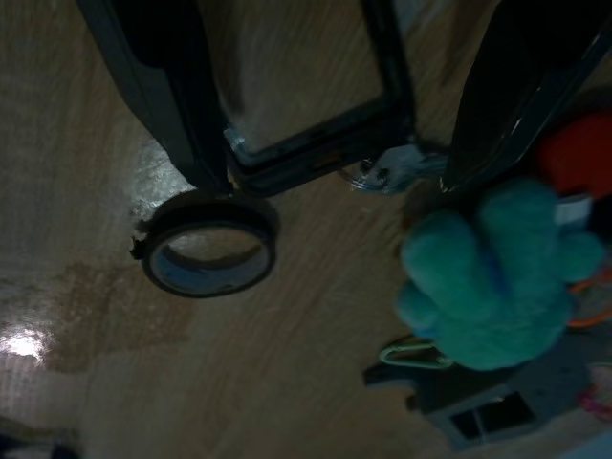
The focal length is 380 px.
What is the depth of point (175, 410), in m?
0.239
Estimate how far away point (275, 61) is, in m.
0.111
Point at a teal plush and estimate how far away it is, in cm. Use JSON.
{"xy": [485, 294], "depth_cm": 14.4}
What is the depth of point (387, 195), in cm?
15.1
